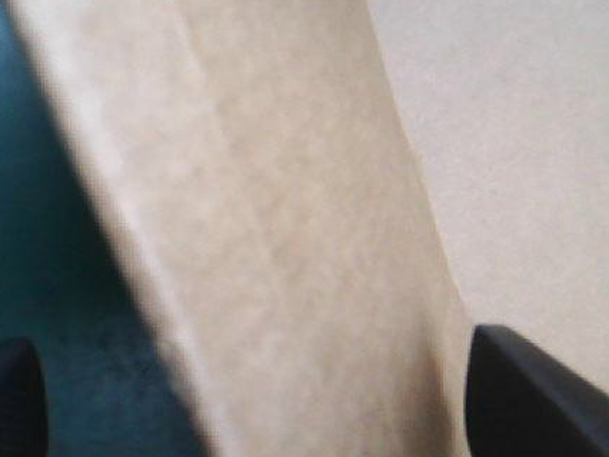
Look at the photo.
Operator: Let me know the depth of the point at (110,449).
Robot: ~175 millimetres
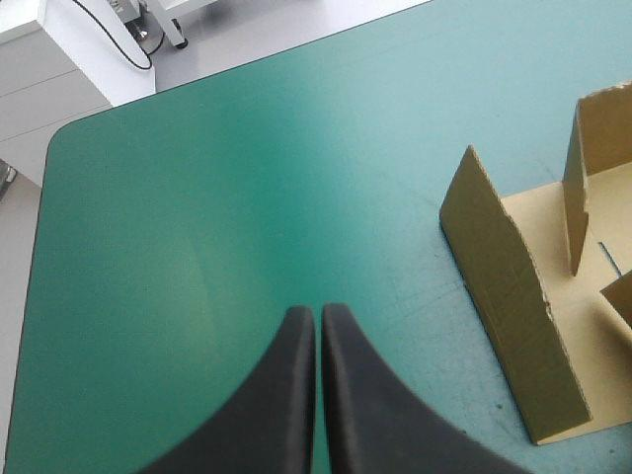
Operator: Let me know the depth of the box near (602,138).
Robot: ~363 millimetres
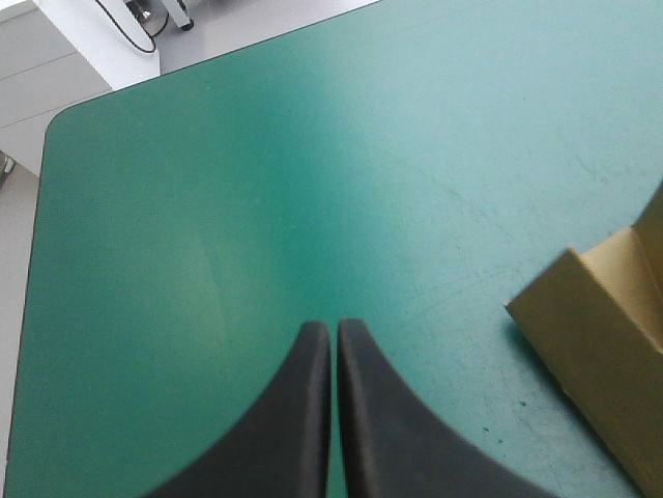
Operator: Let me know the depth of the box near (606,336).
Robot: ~276 millimetres
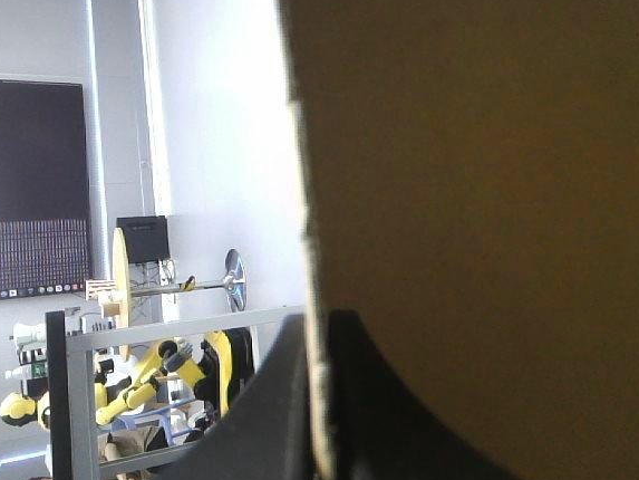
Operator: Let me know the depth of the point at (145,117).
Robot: ~4636 millimetres
